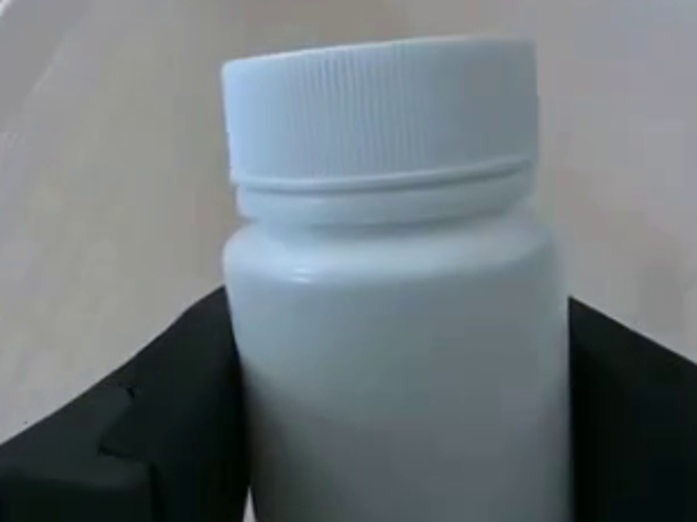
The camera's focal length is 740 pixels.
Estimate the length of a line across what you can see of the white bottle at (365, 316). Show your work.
True size ≈ 3.7 cm
Opposite edges: (232, 321), (564, 311)
Size in pixels = √((564 − 232)² + (321 − 311)²) = 332 px
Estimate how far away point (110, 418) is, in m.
0.07
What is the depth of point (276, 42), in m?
0.40
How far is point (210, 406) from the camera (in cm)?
7.3
